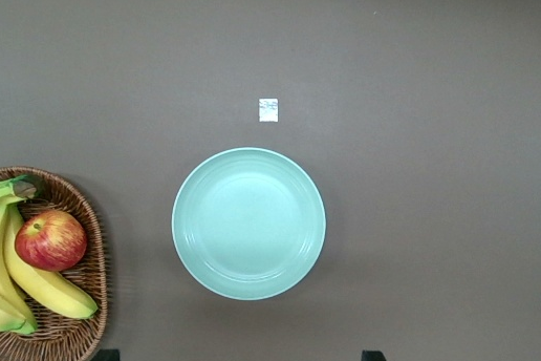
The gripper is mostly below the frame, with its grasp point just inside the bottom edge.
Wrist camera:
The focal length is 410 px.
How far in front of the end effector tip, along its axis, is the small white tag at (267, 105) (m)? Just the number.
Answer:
0.387
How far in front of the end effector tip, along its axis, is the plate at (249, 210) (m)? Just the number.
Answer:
0.382
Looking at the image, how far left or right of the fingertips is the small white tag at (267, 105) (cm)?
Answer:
right by 1.0
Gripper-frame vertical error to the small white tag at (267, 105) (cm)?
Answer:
up by 16.0
